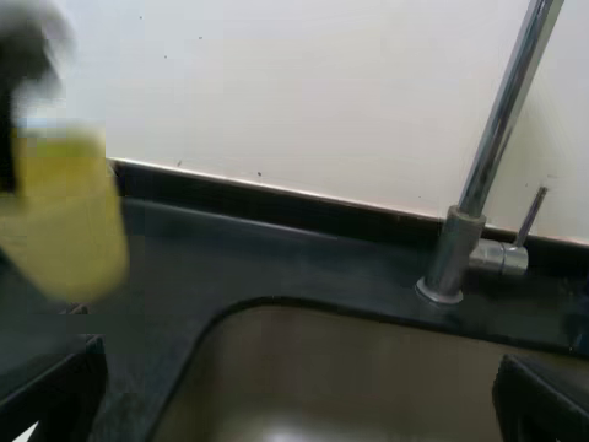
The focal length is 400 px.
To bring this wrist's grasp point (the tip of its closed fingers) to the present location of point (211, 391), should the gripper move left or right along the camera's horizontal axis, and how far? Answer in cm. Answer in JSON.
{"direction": "left", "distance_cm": 6.6}

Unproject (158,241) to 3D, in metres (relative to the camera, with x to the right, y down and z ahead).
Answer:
(-0.145, 0.022, 0.432)

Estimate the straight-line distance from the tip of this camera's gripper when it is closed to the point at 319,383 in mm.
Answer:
300

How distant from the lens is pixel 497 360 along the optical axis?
36.3 centimetres

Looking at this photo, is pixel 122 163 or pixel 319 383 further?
pixel 122 163

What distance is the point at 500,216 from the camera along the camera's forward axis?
18.88 inches

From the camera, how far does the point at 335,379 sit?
373 millimetres

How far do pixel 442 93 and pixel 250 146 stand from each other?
221mm

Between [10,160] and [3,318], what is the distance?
16.3 cm

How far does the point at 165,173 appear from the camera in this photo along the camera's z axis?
48.5 centimetres

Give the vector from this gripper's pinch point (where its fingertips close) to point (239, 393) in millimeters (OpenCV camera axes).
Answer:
(-47, 109, 239)

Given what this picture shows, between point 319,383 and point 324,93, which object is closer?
point 319,383

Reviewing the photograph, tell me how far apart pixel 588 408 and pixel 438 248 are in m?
0.340

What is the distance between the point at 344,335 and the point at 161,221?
0.813ft

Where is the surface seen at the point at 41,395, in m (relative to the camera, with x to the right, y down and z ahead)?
(-0.046, 0.032, 0.073)

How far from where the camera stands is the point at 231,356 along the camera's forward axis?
341 millimetres

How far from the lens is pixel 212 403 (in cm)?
31.2

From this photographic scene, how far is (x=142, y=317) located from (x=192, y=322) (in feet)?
0.130

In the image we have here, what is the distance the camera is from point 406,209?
487 mm

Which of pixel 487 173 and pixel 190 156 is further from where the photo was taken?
pixel 190 156

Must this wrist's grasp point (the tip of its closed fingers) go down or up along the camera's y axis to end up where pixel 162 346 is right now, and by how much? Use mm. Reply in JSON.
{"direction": "down", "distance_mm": 59}

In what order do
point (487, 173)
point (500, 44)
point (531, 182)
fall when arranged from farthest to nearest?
1. point (531, 182)
2. point (500, 44)
3. point (487, 173)

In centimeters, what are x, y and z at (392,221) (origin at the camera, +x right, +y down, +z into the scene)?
(11.6, 0.1, 47.7)

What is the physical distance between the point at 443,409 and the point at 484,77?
336 millimetres

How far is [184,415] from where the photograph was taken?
270 millimetres

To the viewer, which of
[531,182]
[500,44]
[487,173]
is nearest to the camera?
[487,173]

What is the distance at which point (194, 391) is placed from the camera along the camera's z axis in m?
0.287
